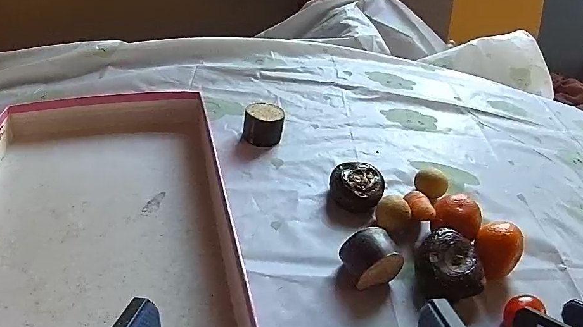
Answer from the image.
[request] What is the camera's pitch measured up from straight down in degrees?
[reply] 54°.
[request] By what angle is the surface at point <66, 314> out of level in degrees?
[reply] 1°.
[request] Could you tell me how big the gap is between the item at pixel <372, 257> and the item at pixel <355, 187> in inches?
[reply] 2 in.
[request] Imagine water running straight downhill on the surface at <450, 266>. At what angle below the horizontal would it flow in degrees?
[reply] 13°.
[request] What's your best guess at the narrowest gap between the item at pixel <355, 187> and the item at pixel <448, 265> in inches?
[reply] 2 in.
